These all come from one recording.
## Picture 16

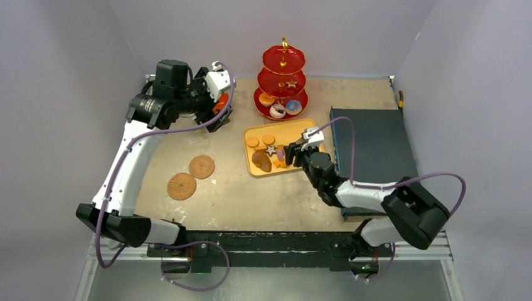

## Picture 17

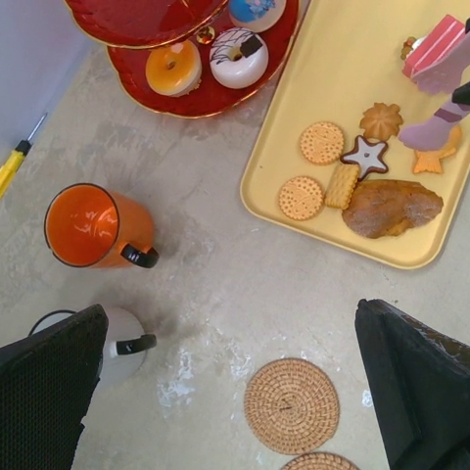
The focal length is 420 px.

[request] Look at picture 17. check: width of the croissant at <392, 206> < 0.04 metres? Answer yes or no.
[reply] no
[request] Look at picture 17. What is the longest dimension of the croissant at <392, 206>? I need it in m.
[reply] 0.096 metres
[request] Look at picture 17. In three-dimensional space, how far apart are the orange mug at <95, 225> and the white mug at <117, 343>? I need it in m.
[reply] 0.151 metres
